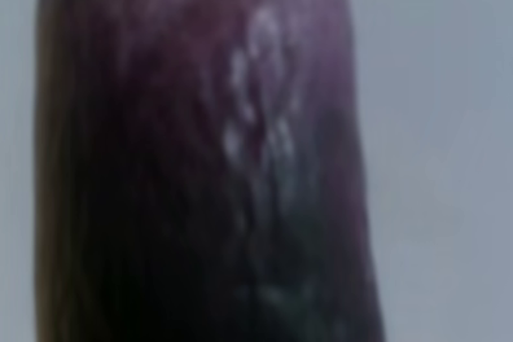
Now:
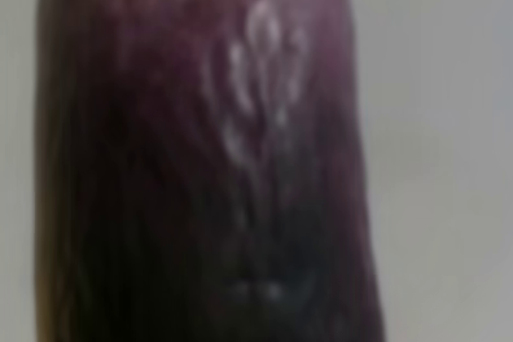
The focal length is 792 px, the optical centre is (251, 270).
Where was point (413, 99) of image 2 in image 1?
[485, 229]
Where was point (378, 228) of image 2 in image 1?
[418, 339]
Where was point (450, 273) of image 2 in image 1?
out of view
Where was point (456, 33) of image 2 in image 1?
out of view
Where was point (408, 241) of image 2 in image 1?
out of view
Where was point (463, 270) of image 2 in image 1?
out of view
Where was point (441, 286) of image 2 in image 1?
out of view
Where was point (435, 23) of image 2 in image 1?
out of view
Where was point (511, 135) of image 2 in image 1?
out of view
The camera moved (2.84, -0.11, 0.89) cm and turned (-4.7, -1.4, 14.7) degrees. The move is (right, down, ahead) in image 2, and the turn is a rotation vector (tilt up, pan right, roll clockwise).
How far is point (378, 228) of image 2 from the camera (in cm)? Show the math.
In image 1: (418, 339)
Lens distortion: small
Without the rotation = (418, 339) rotated by (4.7, 1.4, -14.7) degrees = (442, 228)
Shift in x = 442 - 378 = 64 px
Pixels from centre = 442 - 251 = 191 px
Depth = (focal length × move right - pixels from centre × move ahead) / shift = (792 × 2.84 - 191 × 0.89) / 64 = (2249.28 - 169.99) / 64 = 2079.29 / 64 = 32.5 cm
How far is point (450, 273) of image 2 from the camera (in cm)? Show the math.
In image 1: out of view, so can't triangulate
Depth by eye ≈ 33.2 cm
